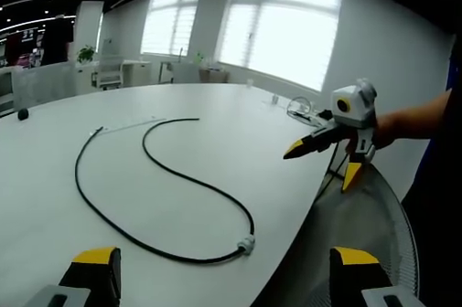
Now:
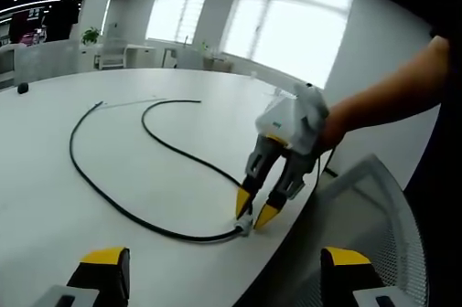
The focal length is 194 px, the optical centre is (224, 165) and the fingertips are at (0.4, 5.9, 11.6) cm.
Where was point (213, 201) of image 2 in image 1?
[214, 223]
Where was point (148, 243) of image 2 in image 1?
[154, 266]
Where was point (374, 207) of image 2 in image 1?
[371, 222]
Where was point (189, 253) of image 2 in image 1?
[194, 275]
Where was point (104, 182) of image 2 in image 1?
[110, 210]
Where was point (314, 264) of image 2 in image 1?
[314, 278]
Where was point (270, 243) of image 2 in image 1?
[271, 260]
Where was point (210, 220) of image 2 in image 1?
[212, 242]
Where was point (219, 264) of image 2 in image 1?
[222, 284]
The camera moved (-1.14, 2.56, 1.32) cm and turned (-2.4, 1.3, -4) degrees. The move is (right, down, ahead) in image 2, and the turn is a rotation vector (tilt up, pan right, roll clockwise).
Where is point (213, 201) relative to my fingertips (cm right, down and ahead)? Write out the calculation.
Match in image 1: (214, 223)
Lens distortion: too large to triangulate
Estimated depth ≈ 31.5 cm
Right of the camera = (x − centre x) × depth ÷ focal length = (213 − 224) × 31.5 ÷ 194 = -1.8 cm
Down from the camera = (y − centre y) × depth ÷ focal length = (201 − 165) × 31.5 ÷ 194 = 5.8 cm
Offset = (right, down, depth) − fingertips = (-1.8, 5.8, 31.5) − (0.4, 5.9, 11.6) = (-2.2, -0.1, 19.9) cm
Between the fingers? no
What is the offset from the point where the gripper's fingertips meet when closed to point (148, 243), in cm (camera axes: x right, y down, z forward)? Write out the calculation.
Match in image 1: (154, 266)
Lens distortion: too large to triangulate
Estimated depth ≈ 21.7 cm
Right of the camera ≈ -9.6 cm
Down from the camera ≈ 9.9 cm
Offset = (right, down, depth) − fingertips = (-9.6, 9.9, 21.7) − (0.4, 5.9, 11.6) = (-10.0, 4.0, 10.1) cm
Between the fingers? no
